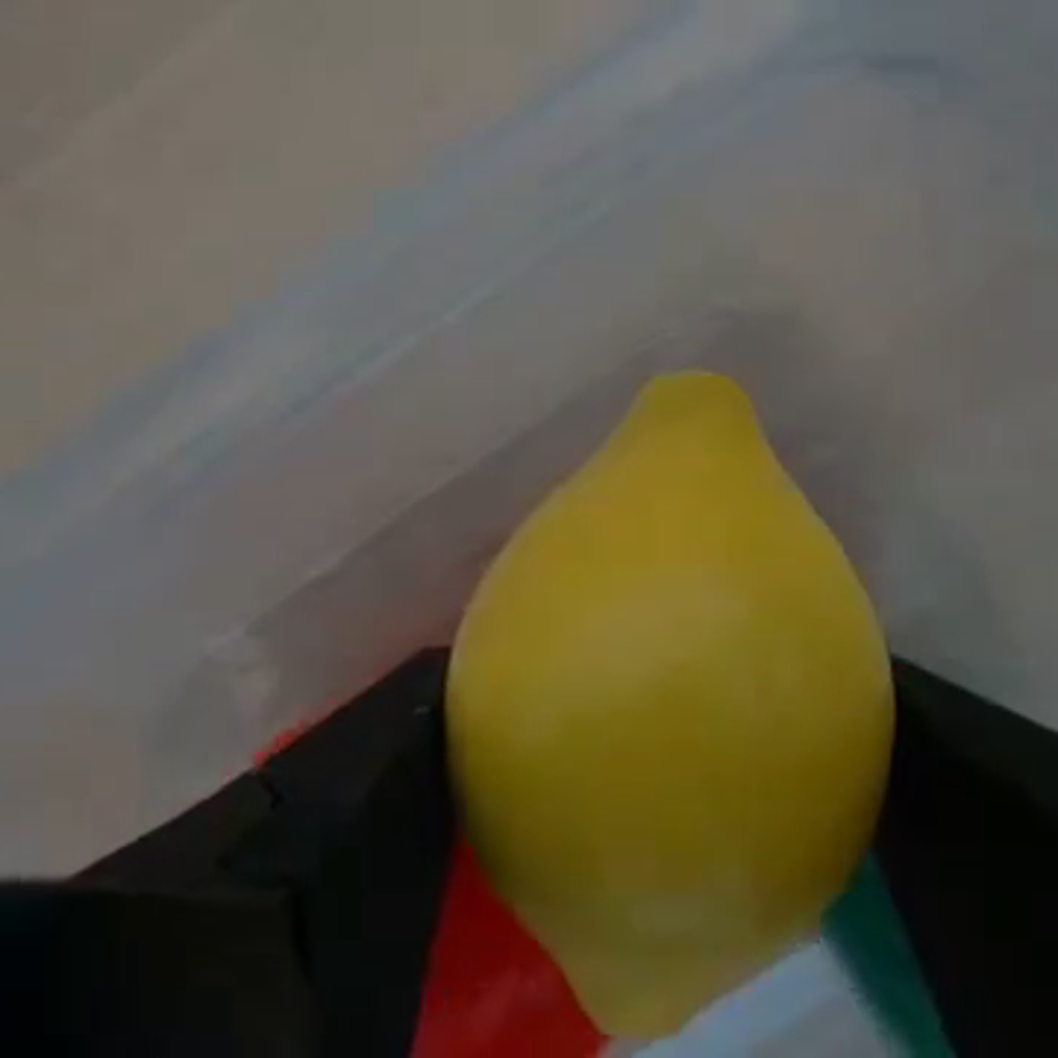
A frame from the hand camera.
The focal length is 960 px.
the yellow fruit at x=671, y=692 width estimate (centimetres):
4
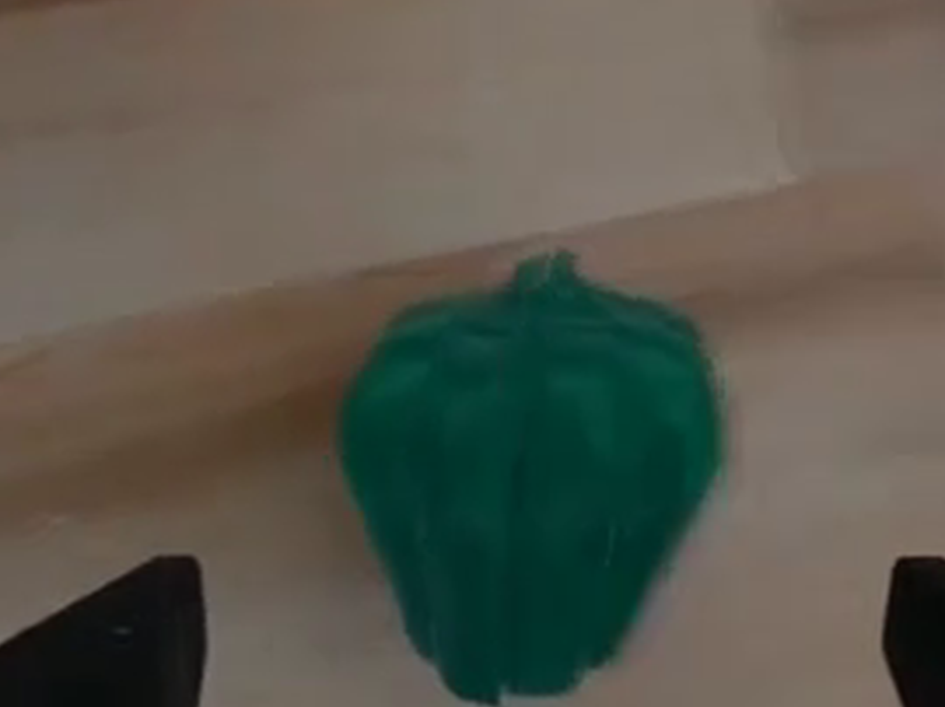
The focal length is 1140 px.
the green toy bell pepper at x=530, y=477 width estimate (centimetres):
5
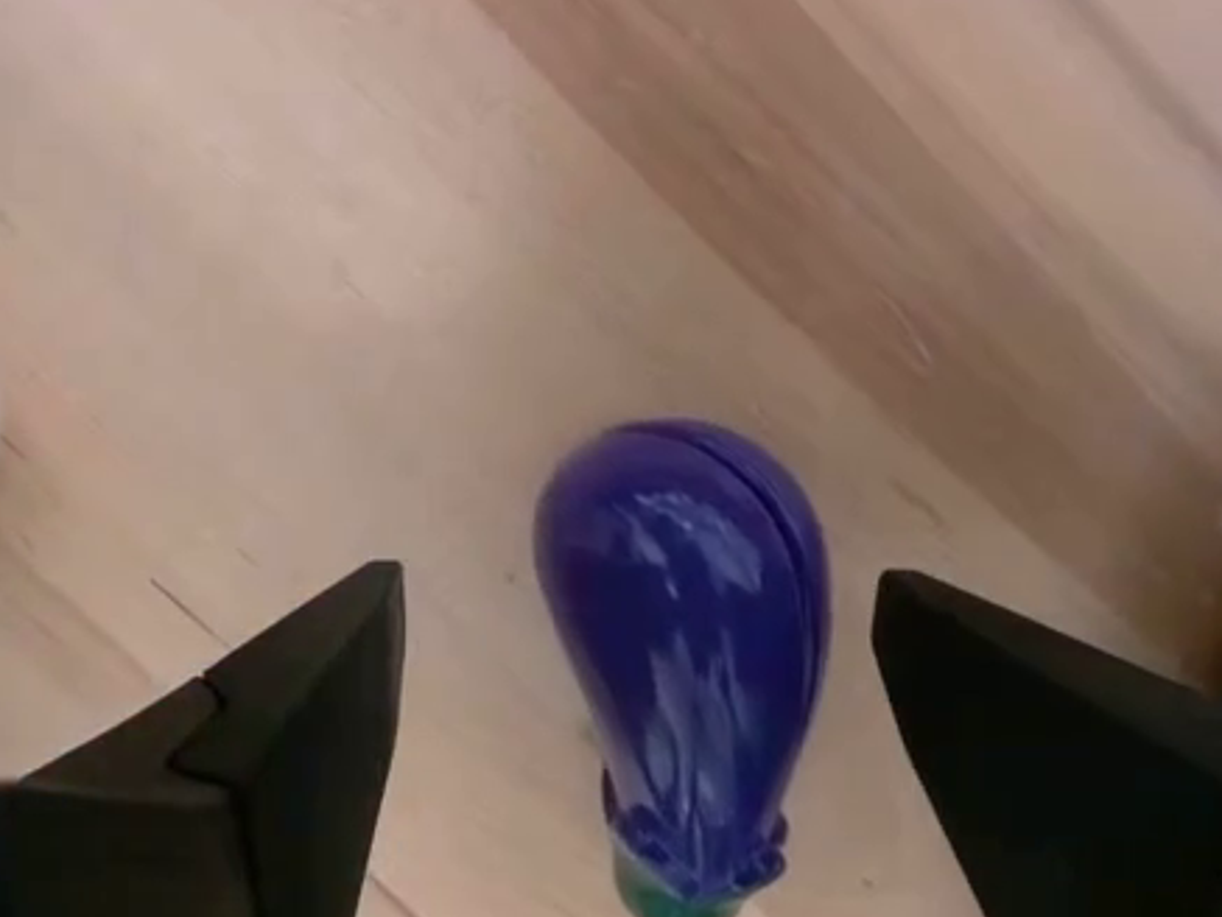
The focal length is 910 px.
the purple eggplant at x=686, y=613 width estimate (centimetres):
3
